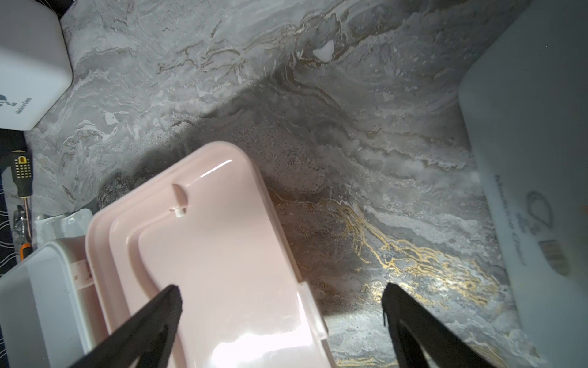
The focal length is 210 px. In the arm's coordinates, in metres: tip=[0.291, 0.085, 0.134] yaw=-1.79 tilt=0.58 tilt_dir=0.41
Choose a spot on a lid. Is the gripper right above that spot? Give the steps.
Lid: at (193, 231)
Where the gripper would land: (330, 233)
Offset right in the image: about -0.094 m
Offset up in the image: about 0.012 m
Image right, in the arm's axes = (cos(yaw), sin(yaw)) = (cos(-1.79), sin(-1.79)) = (-0.217, -0.976)
Image up, in the arm's axes = (-sin(yaw), cos(yaw)) = (0.976, -0.217)
Move = offset right * image right + offset up * image up = -0.094 * (-0.217, -0.976) + 0.012 * (0.976, -0.217) = (0.032, 0.089) m
New position = tip + move = (0.291, 0.085) + (0.032, 0.089) = (0.323, 0.174) m
Distance to move = sqrt(0.032^2 + 0.089^2) = 0.095 m
Lined up (within 0.02 m)? 0.095 >= 0.02, so no
